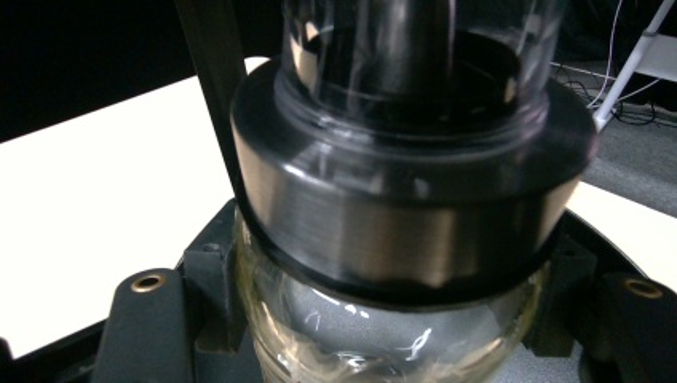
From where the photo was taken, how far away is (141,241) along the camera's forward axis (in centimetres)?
24.7

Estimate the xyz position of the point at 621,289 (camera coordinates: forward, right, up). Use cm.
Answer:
(6.4, 5.3, -1.8)

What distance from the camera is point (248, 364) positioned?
183 millimetres

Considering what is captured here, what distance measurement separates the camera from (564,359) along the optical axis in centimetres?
18.5

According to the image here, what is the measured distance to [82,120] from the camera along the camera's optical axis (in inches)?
14.46

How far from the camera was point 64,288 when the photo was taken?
0.720 ft

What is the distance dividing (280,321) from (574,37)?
2.09 m

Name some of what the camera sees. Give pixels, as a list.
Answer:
- clear glass jar (399, 342)
- wide silver-and-black collar (407, 216)

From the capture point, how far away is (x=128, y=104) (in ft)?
1.29

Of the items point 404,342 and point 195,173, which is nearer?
point 404,342

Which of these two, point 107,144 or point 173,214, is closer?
point 173,214

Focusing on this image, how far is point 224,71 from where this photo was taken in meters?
0.17

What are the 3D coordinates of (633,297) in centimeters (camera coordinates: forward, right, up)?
(6.2, 5.3, -1.9)

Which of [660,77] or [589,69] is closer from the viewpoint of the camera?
[660,77]

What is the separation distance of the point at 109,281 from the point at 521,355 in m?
0.25

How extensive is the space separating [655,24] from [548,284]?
183.3cm

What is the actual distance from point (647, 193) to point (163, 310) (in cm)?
161.7

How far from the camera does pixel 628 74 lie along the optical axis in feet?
4.57
